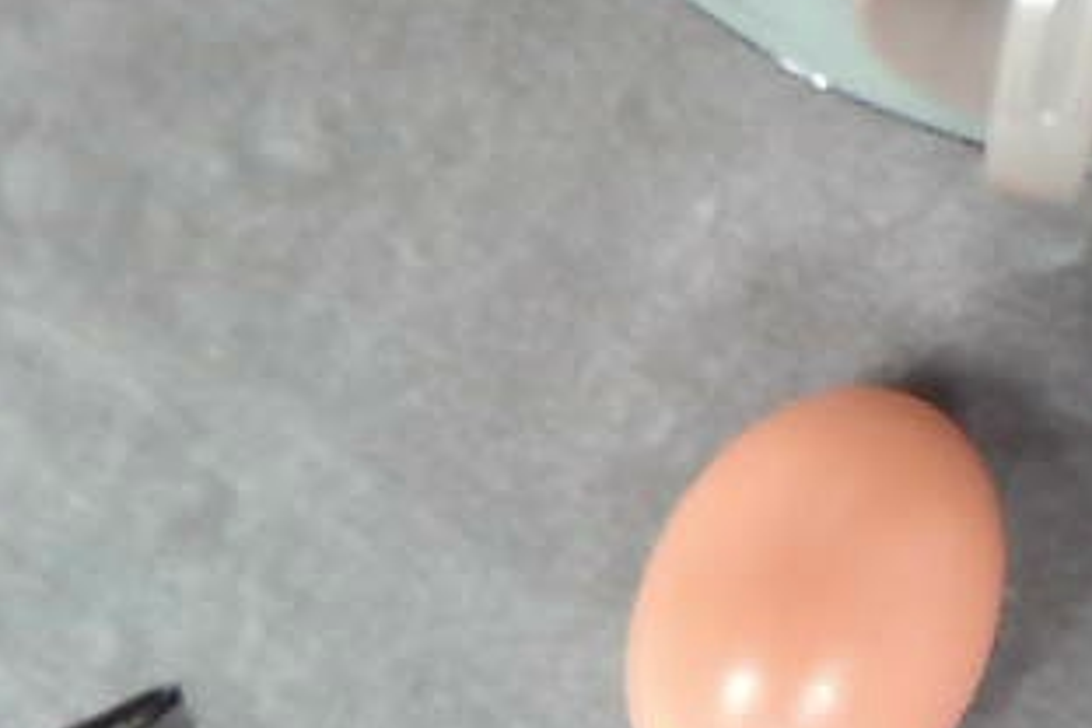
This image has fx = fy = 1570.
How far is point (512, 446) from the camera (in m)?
0.23
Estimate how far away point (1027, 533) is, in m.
0.21
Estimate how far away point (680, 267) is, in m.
0.23
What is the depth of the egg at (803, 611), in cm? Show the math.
Physical size ≈ 4.3 cm
Endpoints: (658, 539), (974, 697)
Size in pixels = √((974 - 658)² + (697 - 539)²) = 353 px
Distance = focal length × physical size / size in pixels = 1570 × 4.3 / 353 = 19.1 cm
